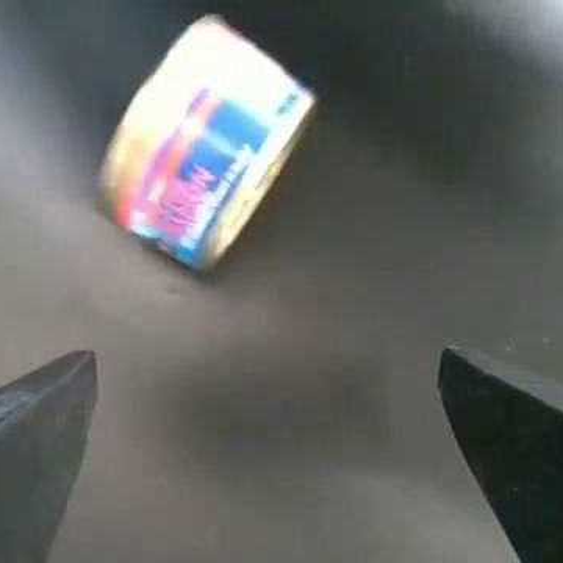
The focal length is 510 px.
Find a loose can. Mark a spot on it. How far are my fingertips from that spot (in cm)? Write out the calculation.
Where the fingertips would meet: at (274, 368), depth ≈ 10.9 cm
Loose can: at (205, 144), depth ≈ 17.1 cm
Forward = object depth - fingertip depth = 17.1 - 10.9 = 6.2 cm
Right of the fingertips ≈ -1.7 cm
Down from the fingertips ≈ -6.5 cm
Distance = √(forward² + right² + down²) = √(6.2² + (-1.7)² + (-6.5)²) = 9.1 cm
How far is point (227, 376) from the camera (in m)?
0.23
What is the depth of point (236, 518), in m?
0.22
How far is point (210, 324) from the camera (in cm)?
23.5
